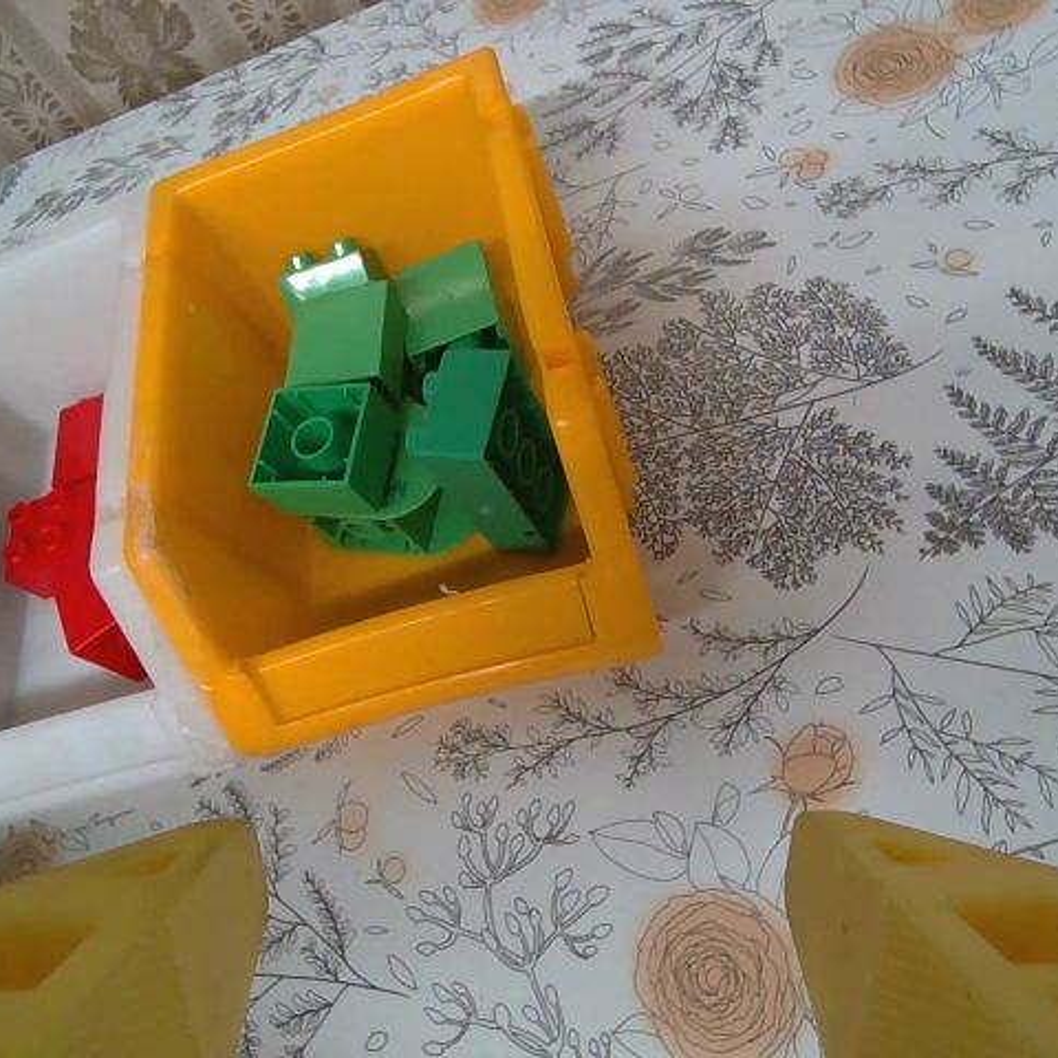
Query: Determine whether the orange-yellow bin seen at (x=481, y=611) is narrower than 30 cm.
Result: yes
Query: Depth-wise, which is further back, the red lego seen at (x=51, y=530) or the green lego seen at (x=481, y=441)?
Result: the red lego
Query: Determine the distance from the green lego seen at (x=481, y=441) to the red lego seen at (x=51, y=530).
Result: 18.1 cm
